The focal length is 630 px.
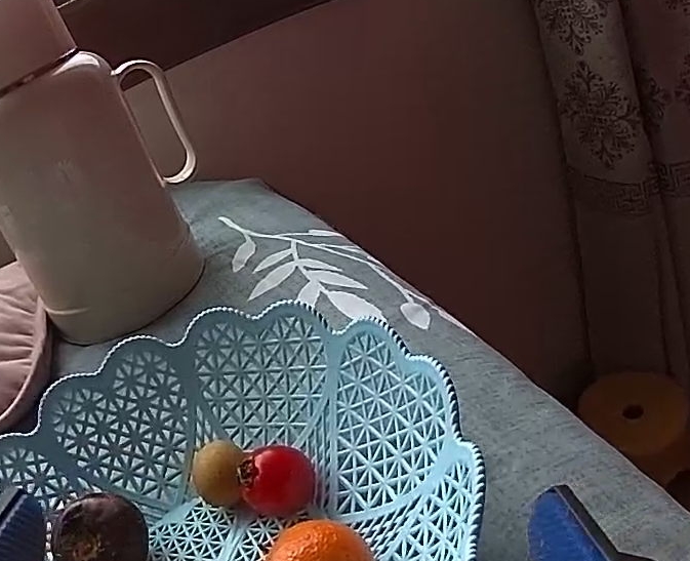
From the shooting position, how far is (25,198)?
368 mm

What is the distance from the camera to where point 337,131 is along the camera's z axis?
0.749 m

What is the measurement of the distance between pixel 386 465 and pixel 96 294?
25.8 cm

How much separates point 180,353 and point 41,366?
0.478 ft

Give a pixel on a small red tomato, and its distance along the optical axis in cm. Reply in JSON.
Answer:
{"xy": [281, 477], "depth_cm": 23.2}

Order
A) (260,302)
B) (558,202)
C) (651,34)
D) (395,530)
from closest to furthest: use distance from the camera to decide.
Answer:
(395,530), (260,302), (651,34), (558,202)

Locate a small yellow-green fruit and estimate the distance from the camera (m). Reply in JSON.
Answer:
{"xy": [219, 468], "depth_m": 0.244}

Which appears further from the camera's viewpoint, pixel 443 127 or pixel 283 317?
pixel 443 127

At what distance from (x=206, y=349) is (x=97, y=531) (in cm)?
9.6

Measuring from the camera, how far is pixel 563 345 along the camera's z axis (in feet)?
3.461

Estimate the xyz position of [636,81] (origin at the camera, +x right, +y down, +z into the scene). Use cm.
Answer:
(38.3, -26.1, 73.4)

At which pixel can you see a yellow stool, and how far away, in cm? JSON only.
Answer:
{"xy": [638, 415], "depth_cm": 93.2}

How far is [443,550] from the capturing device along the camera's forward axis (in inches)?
6.87

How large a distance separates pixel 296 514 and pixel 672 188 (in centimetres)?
76.6

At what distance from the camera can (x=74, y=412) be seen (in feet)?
0.881

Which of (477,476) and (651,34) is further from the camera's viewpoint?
(651,34)

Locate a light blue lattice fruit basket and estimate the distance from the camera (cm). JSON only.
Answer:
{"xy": [369, 367], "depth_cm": 24.1}

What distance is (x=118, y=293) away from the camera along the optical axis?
404 millimetres

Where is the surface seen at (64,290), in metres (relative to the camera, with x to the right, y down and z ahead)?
(-0.191, 0.005, 0.400)

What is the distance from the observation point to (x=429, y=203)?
0.840 meters

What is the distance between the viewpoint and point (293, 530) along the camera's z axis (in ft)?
0.622
